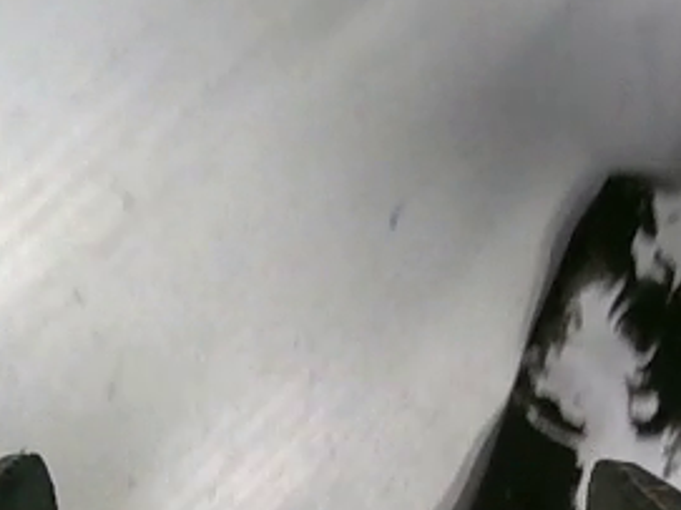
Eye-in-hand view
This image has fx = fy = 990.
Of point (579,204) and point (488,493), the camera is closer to point (488,493).
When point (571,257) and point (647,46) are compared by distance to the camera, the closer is point (571,257).
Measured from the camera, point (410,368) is 25.1 centimeters away.
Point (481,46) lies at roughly 28.5 centimeters from the camera.
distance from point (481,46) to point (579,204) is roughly 5.4 centimeters
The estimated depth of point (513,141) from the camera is 28.5 centimeters.
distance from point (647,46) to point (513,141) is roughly 6.9 centimeters
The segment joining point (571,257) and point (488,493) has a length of 7.4 centimeters.
